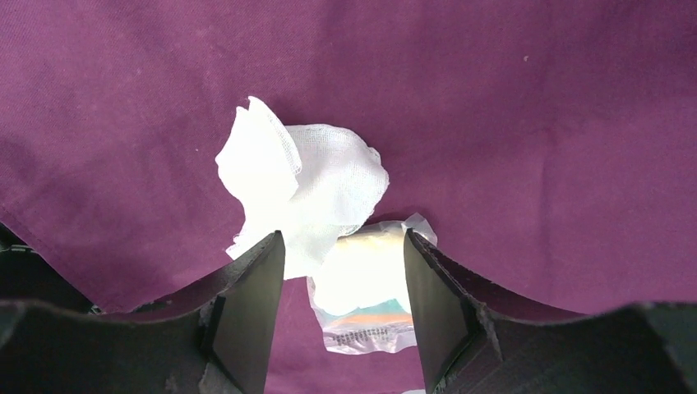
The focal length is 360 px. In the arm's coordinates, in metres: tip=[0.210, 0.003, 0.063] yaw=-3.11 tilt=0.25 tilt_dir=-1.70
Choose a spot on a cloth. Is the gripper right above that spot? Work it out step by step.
Cloth: at (303, 174)
Where the gripper would land: (341, 213)
Offset right in the image ≈ -0.016 m
Offset up in the image ≈ 0.018 m
Image right, in the arm's axes = (cos(yaw), sin(yaw)) = (cos(-3.11), sin(-3.11)) = (-1.000, -0.032)
Image up, in the arm's axes = (-sin(yaw), cos(yaw)) = (0.032, -1.000)
Move = offset right * image right + offset up * image up = -0.016 * (-1.000, -0.032) + 0.018 * (0.032, -1.000) = (0.017, -0.017) m
Target = tip + move = (0.210, 0.003) + (0.017, -0.017) = (0.227, -0.014) m
Distance to move = sqrt(0.017^2 + (-0.017)^2) = 0.024 m
Lined up (within 0.02 m)? 0.024 >= 0.02, so no
